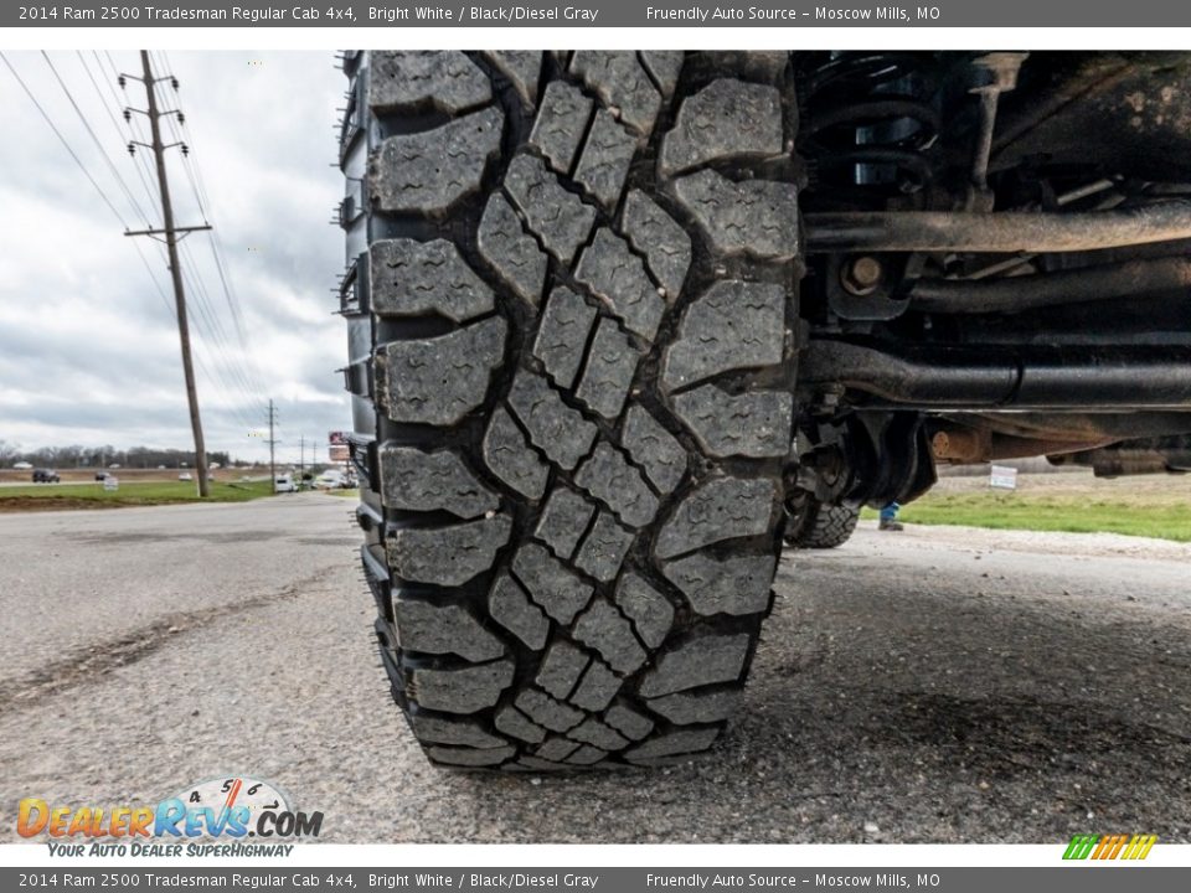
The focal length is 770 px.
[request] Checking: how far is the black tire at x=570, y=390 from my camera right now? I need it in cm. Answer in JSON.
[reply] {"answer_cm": 55.3}
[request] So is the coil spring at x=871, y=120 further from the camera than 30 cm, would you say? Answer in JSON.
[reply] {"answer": true}
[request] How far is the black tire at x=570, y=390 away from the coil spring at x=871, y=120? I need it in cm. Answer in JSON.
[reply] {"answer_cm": 41.2}
